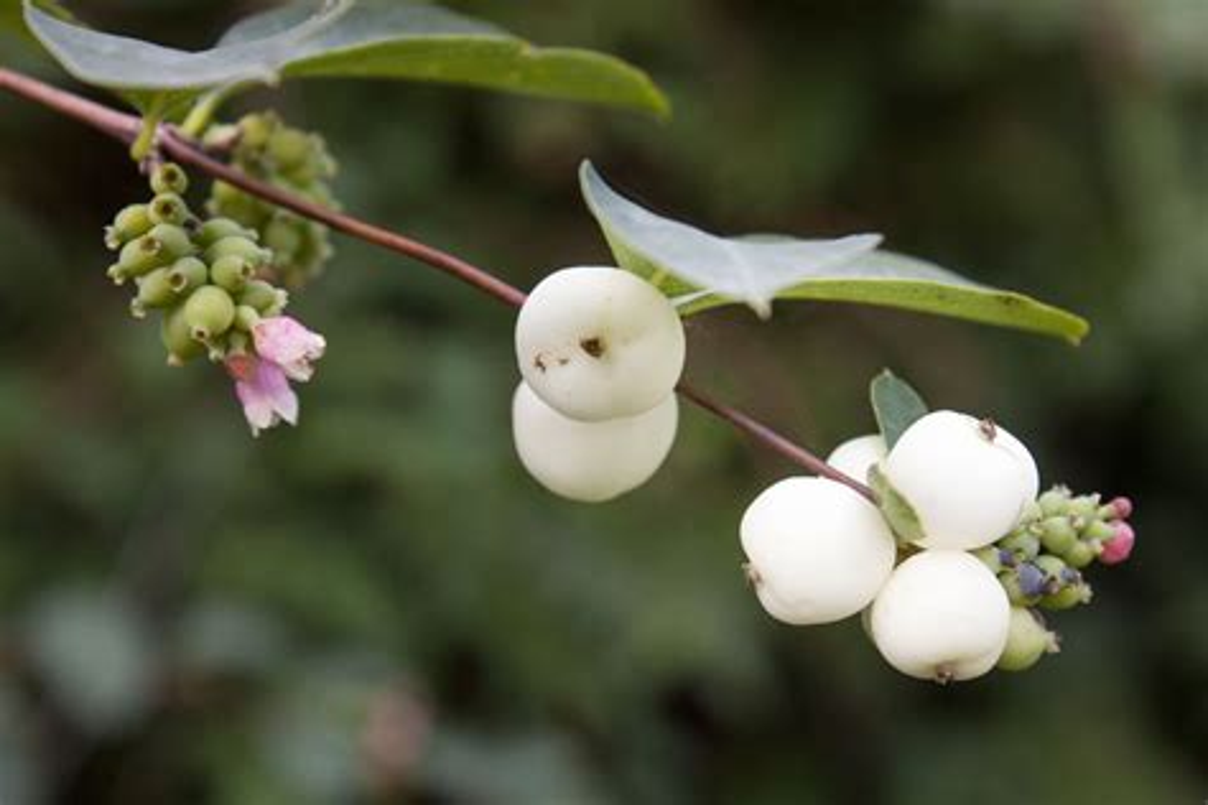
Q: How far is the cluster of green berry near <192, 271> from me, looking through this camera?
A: 19 centimeters
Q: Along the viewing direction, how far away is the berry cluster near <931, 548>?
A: 19 centimeters
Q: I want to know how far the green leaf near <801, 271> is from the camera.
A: 17 centimeters
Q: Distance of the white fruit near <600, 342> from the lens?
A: 18 centimeters
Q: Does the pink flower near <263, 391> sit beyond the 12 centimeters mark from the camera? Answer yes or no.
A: yes
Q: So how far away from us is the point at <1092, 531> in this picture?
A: 19 centimeters
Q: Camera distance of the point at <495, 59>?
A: 20 centimeters
